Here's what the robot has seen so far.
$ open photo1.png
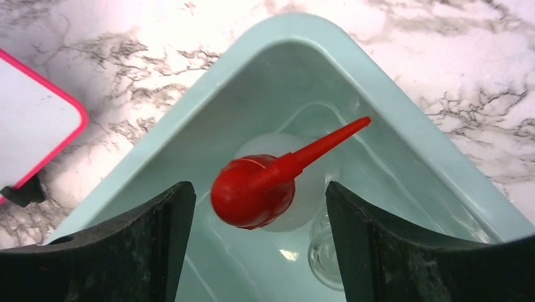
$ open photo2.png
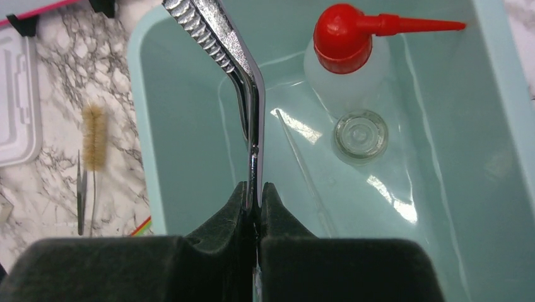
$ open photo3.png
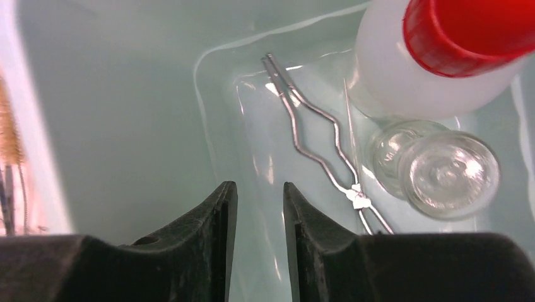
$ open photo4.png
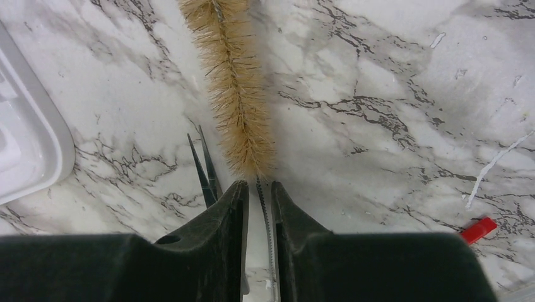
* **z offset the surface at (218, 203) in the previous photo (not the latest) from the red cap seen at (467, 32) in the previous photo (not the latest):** 5cm
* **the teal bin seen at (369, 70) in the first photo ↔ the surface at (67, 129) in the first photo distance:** 31cm
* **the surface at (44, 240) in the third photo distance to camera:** 3cm
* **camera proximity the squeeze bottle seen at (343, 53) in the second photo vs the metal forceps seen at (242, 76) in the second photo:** the metal forceps
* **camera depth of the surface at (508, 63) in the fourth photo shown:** 11cm
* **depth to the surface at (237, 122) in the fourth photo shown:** 14cm
